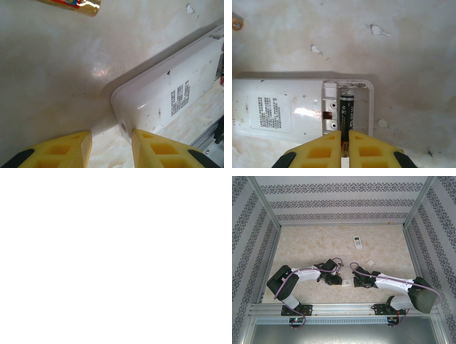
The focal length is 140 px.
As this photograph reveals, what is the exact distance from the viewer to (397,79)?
104mm

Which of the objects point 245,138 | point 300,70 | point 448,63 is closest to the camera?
point 448,63

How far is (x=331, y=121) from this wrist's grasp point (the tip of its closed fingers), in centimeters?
1.6

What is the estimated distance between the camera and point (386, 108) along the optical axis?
10.8 centimetres

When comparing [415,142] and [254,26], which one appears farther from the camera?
[254,26]

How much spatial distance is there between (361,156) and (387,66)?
6.6 cm

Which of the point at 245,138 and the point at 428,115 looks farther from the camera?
the point at 245,138

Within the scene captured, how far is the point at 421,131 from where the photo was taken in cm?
10.4

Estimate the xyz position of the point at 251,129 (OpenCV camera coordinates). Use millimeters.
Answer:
(-80, 38, 118)

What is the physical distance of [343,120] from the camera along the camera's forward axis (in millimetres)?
96

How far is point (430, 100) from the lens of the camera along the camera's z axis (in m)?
0.10

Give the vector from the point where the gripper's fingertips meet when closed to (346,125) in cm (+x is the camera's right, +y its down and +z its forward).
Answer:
(0.1, -0.7, 0.3)

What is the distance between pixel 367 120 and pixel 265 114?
3.32 inches

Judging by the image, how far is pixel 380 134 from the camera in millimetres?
111

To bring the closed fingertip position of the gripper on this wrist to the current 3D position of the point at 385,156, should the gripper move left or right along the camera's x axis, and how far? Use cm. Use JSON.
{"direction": "right", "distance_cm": 1.8}

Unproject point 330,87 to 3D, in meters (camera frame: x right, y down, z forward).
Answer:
(-0.010, 0.001, 0.102)

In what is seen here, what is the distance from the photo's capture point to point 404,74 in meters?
0.10

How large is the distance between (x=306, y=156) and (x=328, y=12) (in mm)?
103

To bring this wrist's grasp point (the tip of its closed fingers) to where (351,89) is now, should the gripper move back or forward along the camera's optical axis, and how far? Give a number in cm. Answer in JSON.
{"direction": "forward", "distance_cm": 1.8}

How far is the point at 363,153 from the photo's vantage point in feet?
0.23

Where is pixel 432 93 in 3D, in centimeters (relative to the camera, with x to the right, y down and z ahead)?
(6.5, 0.6, 10.0)

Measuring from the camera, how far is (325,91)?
102 millimetres

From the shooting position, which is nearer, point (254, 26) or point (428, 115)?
point (428, 115)

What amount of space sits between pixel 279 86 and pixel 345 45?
0.200 feet

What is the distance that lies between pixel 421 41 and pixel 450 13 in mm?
24

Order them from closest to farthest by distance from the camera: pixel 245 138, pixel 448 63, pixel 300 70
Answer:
pixel 448 63 < pixel 300 70 < pixel 245 138

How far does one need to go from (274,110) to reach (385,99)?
8.9cm
